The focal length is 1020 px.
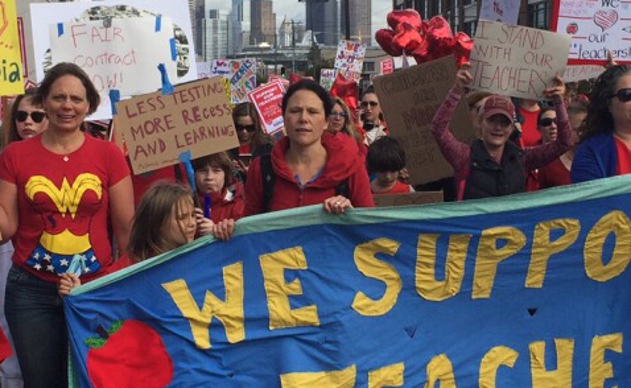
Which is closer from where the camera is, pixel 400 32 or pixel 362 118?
pixel 400 32

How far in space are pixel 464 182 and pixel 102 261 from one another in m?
2.18

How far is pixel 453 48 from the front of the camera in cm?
829

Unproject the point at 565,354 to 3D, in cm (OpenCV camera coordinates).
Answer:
(113, 72, 461)

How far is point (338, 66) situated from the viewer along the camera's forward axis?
16.1 m

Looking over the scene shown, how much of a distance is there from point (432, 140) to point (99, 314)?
3.61 meters

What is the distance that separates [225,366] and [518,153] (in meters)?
2.20

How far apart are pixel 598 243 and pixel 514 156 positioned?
992 millimetres

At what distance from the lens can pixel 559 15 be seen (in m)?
7.09

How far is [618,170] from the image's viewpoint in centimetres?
473

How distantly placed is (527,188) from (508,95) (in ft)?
1.93

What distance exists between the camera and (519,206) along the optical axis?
15.0 ft

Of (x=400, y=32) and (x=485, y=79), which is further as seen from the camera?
(x=400, y=32)

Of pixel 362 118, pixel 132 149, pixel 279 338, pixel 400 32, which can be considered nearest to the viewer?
pixel 279 338

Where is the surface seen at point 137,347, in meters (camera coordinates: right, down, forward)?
(-0.71, 0.61, 4.12)

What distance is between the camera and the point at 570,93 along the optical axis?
458 inches

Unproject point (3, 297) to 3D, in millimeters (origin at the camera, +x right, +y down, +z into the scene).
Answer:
(-1495, 495, 4942)

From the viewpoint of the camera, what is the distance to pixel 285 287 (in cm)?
428

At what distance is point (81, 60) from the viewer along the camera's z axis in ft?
22.5

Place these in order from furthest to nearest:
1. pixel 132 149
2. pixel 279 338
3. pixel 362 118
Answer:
pixel 362 118
pixel 132 149
pixel 279 338

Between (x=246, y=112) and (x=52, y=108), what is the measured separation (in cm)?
488

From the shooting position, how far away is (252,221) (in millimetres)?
4255

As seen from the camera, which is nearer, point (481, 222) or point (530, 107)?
point (481, 222)
